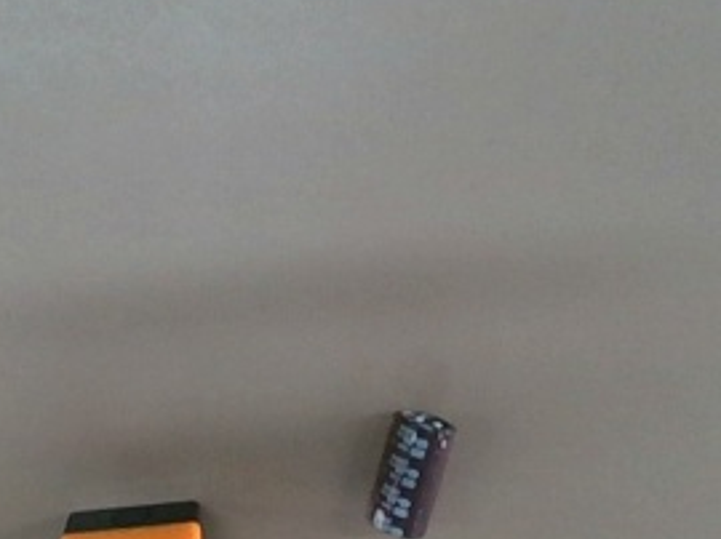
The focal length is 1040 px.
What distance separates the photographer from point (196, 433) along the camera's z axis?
53.8 centimetres

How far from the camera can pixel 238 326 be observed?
53.3 centimetres

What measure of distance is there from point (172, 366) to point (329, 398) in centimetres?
8.5

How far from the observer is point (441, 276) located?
1.792 feet

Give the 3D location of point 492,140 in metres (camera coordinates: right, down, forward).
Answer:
(0.064, -0.064, 0.539)

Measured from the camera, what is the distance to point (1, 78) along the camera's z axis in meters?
0.494

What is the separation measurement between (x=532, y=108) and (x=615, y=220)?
0.073 m

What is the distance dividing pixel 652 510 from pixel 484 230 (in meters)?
0.186

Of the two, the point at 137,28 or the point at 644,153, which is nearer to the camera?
the point at 137,28

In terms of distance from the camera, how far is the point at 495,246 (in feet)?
1.800

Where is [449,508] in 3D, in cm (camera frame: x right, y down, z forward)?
(4.8, 13.1, 56.8)

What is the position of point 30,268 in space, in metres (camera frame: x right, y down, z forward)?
(-0.167, -0.001, 0.511)

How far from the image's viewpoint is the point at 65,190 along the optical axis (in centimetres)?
50.8

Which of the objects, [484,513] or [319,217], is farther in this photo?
[484,513]

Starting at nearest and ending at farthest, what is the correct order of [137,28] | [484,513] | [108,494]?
[137,28], [108,494], [484,513]

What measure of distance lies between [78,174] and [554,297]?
0.830 ft

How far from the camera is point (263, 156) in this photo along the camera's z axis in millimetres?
522

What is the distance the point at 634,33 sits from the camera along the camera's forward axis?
543 millimetres

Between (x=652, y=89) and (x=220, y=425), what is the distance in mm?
278

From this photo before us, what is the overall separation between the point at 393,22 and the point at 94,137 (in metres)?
0.157

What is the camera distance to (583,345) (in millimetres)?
565

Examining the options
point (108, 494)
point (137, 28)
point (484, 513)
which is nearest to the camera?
point (137, 28)
